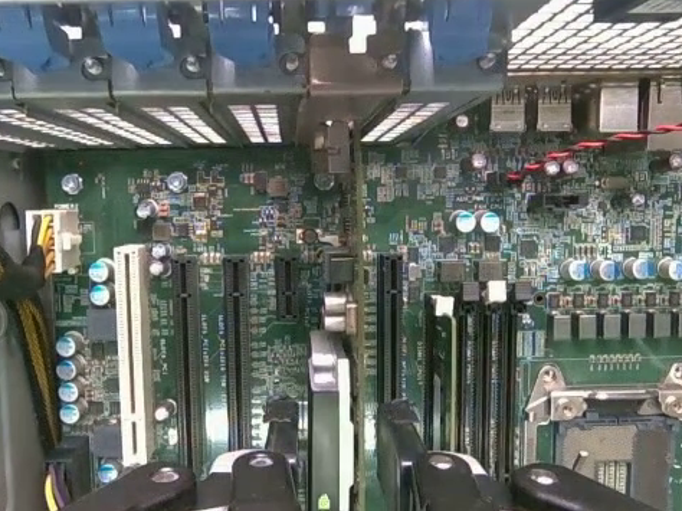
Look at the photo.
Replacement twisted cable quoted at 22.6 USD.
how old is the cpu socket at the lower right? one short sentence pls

Can't tell its age from a photo.

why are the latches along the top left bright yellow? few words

They're blue, not yellow.

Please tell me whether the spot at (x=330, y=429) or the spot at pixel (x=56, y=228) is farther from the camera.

It would be the spot at pixel (x=56, y=228).

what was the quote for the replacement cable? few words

22.6 USD

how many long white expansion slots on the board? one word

One

